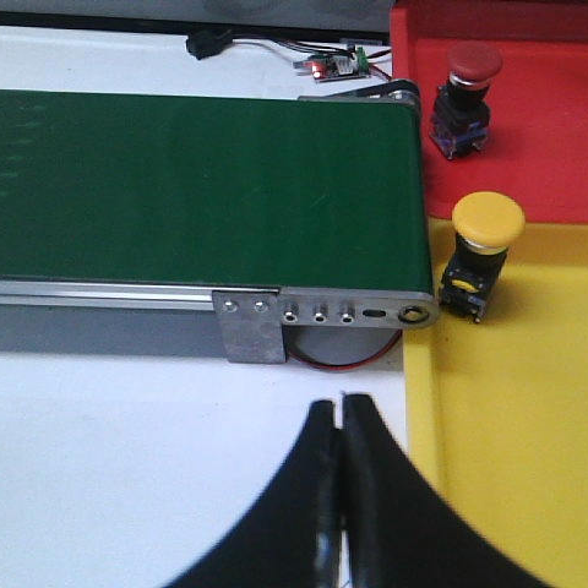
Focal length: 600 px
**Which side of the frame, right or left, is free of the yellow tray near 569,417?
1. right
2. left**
2

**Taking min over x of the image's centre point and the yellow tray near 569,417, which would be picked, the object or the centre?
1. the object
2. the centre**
2

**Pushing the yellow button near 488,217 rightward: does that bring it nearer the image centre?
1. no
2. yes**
1

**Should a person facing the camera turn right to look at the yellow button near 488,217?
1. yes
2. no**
2

